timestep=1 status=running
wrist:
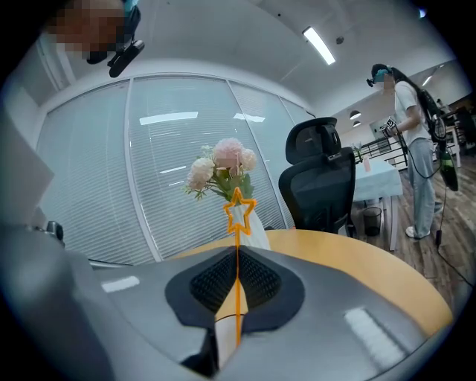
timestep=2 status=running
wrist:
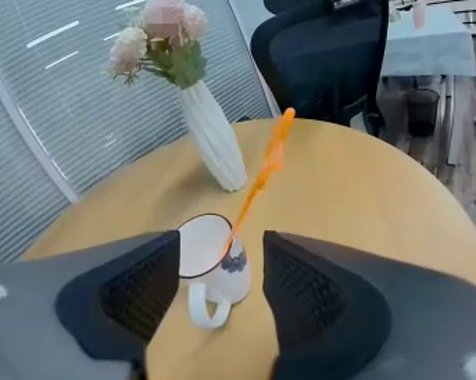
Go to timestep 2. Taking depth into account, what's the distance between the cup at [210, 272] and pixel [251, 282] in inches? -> ~3.3 inches
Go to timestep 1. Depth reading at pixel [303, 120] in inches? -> ~78.9 inches
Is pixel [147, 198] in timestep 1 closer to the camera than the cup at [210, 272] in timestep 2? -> no
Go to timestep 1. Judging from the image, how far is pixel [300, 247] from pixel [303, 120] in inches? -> ~105.5 inches
